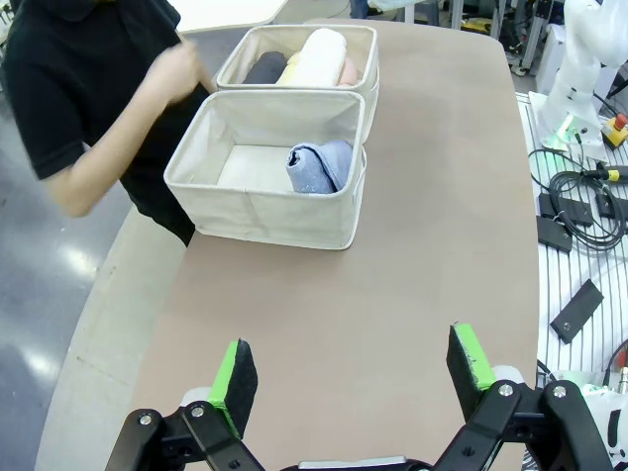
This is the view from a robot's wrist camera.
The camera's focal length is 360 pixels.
- What is the distance between the camera and the spot at pixel (x=372, y=284)? Tell me briefly.
- That's 21.1 inches.
- Estimate the distance from the camera to the spot at pixel (x=146, y=390). Tell me briefly.
- Roughly 19.1 inches.
- how much behind the spot at pixel (x=490, y=308) is the spot at pixel (x=360, y=62)
Tell me briefly.
- 9.5 inches farther.
- Distance between the spot at pixel (x=360, y=62) and the spot at pixel (x=430, y=334) please
Tell me briefly.
- About 23.1 inches apart.
